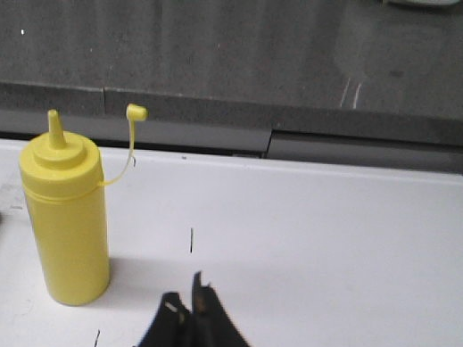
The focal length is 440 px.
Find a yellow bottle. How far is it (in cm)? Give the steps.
Position in the image: (61, 161)
Endpoints: (30, 215), (103, 199)
Span in pixels = sqrt((103 - 30)**2 + (215 - 199)**2) = 75 px
Actual span ~ 5.8 cm
Depth = focal length * actual span / span in pixels = 440 * 5.8 / 75 = 34.0 cm
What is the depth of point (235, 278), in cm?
46.9
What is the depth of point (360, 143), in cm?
61.1
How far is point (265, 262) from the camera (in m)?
0.488
